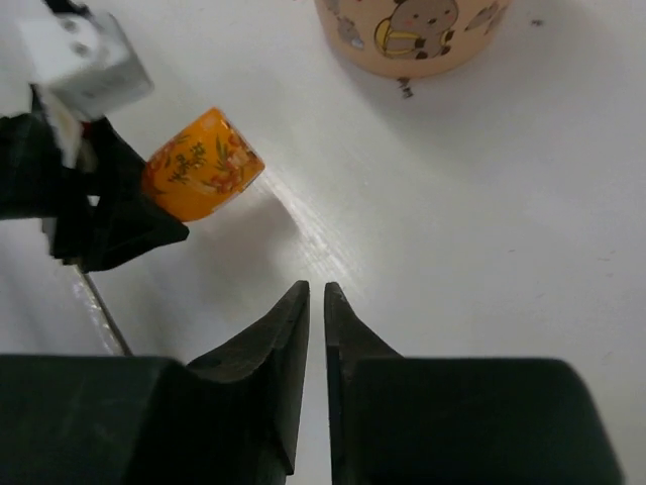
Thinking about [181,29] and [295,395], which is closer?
[295,395]

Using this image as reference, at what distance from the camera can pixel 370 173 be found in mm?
401

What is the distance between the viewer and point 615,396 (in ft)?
1.06

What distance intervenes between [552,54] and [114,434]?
0.52 metres

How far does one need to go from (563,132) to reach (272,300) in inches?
13.17

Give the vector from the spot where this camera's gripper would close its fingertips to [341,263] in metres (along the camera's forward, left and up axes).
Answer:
(0.228, -0.015, -0.003)

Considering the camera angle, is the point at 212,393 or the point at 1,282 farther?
the point at 1,282

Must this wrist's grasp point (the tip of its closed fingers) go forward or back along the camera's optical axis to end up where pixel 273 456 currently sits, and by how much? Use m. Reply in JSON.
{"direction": "back", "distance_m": 0.082}

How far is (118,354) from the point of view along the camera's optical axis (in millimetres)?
368

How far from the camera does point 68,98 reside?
0.20 metres

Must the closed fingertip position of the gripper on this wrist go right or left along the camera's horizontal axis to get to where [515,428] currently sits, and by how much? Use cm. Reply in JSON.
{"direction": "right", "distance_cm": 2.0}

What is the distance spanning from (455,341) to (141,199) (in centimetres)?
27.8

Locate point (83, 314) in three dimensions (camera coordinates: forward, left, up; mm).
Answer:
(381, 242, -73)

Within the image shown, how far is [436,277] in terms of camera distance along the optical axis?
0.36m

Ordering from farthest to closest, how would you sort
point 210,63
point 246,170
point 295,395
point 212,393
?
point 210,63 > point 246,170 > point 295,395 > point 212,393

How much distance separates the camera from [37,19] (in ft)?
0.62

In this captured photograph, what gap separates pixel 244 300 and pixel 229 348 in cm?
29.9

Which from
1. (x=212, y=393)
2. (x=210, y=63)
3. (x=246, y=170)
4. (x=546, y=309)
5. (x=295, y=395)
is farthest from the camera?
(x=210, y=63)

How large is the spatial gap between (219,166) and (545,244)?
0.975 feet

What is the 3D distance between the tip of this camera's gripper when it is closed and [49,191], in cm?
18.4

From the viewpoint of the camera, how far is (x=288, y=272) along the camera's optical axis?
1.242 ft

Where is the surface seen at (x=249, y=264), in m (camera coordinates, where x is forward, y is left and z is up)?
(0.384, 0.080, -0.024)

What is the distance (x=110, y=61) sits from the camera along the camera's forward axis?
19.1cm

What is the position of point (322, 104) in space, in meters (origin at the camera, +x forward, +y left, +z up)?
(0.429, 0.010, 0.146)

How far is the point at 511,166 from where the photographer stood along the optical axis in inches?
15.37

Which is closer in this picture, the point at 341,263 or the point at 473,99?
the point at 341,263

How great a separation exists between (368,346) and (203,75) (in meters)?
0.45
